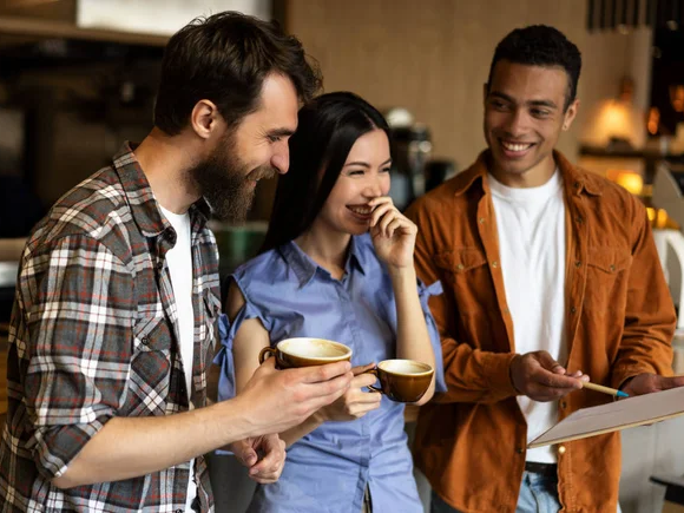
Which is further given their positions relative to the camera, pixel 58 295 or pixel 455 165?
pixel 455 165

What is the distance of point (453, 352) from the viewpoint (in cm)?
214

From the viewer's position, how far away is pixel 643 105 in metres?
11.9

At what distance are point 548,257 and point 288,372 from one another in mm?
999

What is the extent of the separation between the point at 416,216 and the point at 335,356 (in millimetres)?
782

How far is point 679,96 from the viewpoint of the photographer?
1202 cm

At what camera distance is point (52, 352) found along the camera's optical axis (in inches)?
49.7

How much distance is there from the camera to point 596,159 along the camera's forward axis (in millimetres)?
11237

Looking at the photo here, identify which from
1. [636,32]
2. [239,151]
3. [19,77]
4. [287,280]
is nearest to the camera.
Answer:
[239,151]

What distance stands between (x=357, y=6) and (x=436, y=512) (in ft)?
14.5

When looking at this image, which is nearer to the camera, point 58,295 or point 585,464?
point 58,295

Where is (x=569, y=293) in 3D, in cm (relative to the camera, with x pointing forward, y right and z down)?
(215, 55, 9)

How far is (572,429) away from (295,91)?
799 mm

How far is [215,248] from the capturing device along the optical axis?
167cm

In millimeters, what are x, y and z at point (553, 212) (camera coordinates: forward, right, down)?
(2224, 534, -110)

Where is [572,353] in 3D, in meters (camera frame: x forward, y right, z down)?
(2.13, 0.56, 0.23)

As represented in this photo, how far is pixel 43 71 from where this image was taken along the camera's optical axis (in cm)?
492

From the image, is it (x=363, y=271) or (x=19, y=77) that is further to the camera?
(x=19, y=77)

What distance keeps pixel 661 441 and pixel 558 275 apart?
91 cm

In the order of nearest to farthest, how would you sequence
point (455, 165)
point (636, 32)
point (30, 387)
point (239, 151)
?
point (30, 387) → point (239, 151) → point (455, 165) → point (636, 32)

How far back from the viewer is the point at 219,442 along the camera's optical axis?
4.43ft

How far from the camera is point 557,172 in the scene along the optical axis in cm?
231

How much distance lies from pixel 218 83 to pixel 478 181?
3.17ft
